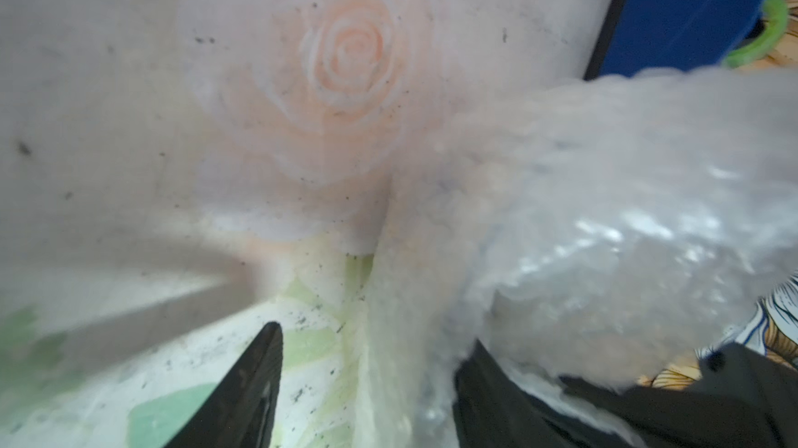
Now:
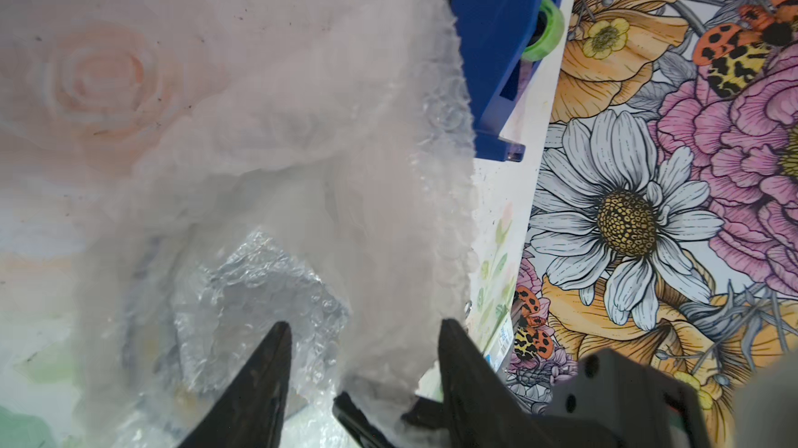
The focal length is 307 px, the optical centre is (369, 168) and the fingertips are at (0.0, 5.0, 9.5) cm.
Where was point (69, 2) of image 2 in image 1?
out of view
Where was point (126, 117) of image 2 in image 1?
[360, 98]
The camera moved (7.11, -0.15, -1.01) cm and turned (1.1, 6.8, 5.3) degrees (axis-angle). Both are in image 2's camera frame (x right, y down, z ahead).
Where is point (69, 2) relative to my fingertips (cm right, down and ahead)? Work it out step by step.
In image 1: out of view, so can't triangulate
Depth ≈ 9.4 cm
Right of the camera ≈ -9.3 cm
Down from the camera ≈ -4.8 cm
Offset = (right, down, depth) − fingertips = (-9.3, -4.8, 9.4) − (0.0, 5.0, 9.5) = (-9.3, -9.8, -0.1) cm
Between the fingers? no
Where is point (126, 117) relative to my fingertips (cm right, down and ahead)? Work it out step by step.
In image 1: (360, 98)
Lens distortion: small
Corrected for the turn = (360, 98) rotated by (-1.1, -6.8, -5.3) degrees = (317, 106)
Shift in x = 317 − 126 = 191 px
Pixels from centre = 317 − 369 = -52 px
Depth = (focal length × move right − pixels from centre × move ahead) ÷ shift = (307 × 7.11 − (-52) × (-1.01)) ÷ 191 = (2182.77 − 52.52) ÷ 191 = 2130.25 ÷ 191 = 11.2 cm
Right of the camera ≈ -8.9 cm
Down from the camera ≈ -1.7 cm
Offset = (right, down, depth) − fingertips = (-8.9, -1.7, 11.2) − (0.0, 5.0, 9.5) = (-8.9, -6.7, 1.7) cm
Between the fingers? no
